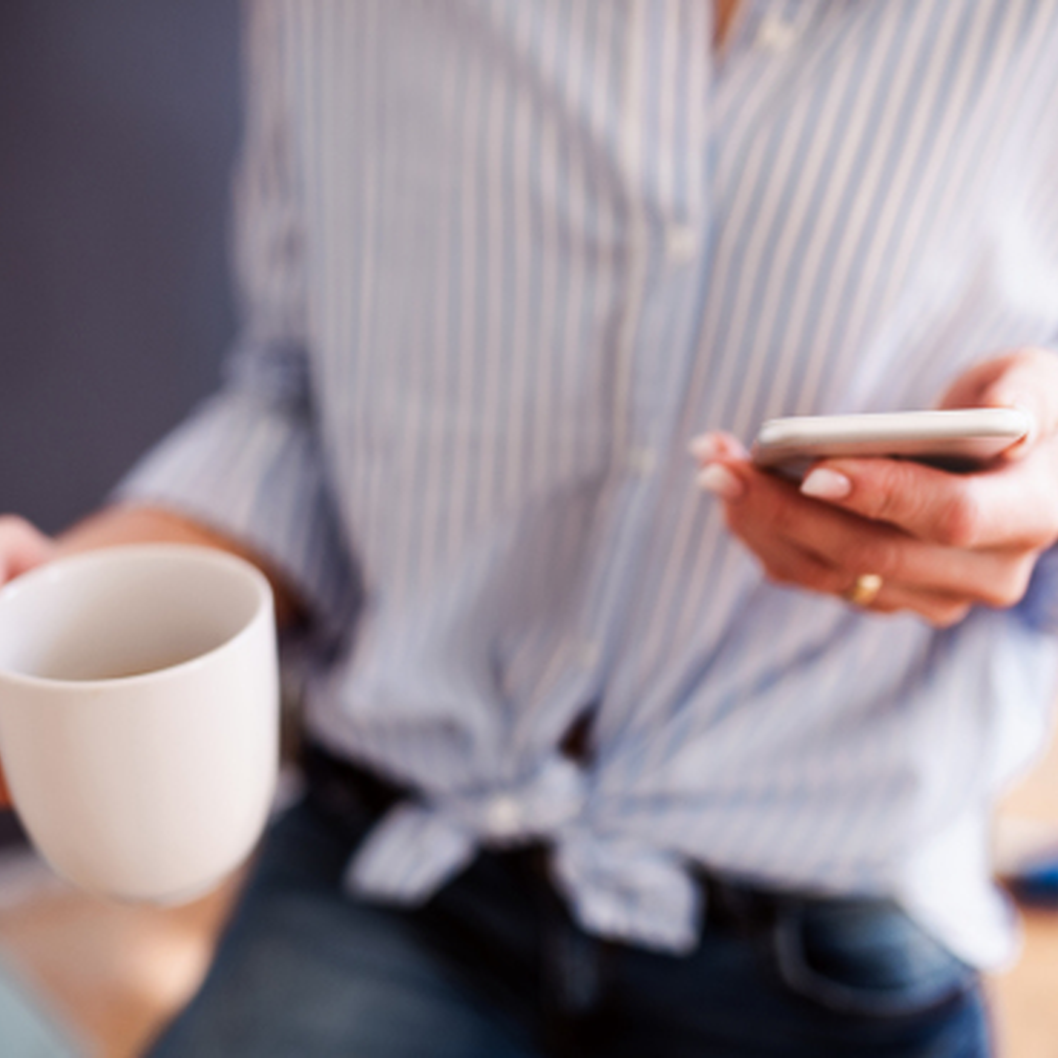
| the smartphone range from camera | 0.45 meters |
